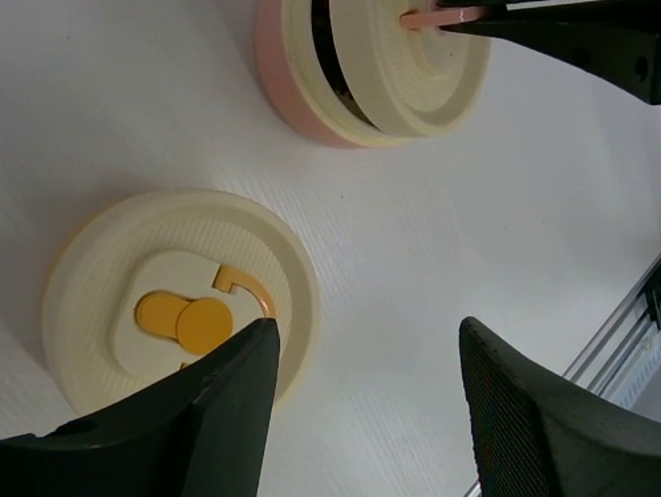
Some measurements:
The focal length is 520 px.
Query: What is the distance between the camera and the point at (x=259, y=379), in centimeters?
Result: 12.6
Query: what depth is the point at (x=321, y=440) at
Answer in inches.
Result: 13.3
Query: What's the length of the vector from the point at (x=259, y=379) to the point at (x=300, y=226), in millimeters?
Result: 196
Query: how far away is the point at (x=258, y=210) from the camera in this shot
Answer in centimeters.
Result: 23.0
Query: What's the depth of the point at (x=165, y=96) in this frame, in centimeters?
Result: 26.7
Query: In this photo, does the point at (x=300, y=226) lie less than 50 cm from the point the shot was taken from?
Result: yes
